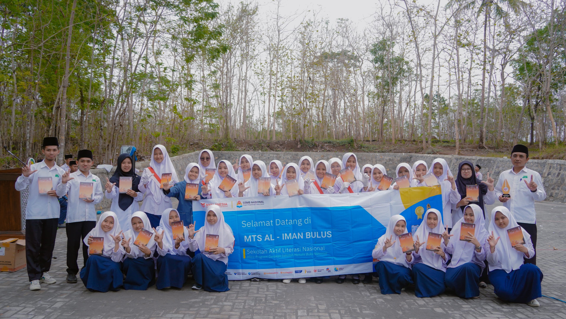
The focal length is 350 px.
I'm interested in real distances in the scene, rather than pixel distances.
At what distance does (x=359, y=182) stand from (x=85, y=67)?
8305 millimetres

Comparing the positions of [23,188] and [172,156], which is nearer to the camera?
[23,188]

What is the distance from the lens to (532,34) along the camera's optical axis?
543 inches

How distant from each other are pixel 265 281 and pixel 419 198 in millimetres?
2341

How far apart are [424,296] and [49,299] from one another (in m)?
4.10

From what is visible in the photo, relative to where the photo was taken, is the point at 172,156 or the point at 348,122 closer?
the point at 172,156

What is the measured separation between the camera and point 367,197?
15.5 ft

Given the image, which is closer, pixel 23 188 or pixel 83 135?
pixel 23 188

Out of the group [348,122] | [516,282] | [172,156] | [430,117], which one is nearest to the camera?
[516,282]

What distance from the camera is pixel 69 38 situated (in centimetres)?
753

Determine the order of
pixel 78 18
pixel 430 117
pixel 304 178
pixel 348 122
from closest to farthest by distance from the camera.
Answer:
pixel 304 178
pixel 78 18
pixel 430 117
pixel 348 122

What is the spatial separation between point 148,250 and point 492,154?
15160mm

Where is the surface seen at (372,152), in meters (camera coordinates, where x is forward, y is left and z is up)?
(18.48, -4.75, 0.38)

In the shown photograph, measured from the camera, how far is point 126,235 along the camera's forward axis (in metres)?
4.19

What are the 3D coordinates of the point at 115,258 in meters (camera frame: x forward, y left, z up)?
(4.11, 1.97, -1.17)

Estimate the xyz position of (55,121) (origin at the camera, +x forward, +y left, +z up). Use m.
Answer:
(11.05, 7.21, 1.21)

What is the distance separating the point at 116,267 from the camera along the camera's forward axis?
4.07 metres

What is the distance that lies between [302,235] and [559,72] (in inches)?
643

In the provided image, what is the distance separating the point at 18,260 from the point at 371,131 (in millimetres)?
26496

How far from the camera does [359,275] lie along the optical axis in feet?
15.3

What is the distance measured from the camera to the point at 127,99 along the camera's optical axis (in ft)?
37.0

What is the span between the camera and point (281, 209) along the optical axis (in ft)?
15.3

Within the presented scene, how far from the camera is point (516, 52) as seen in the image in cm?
1480
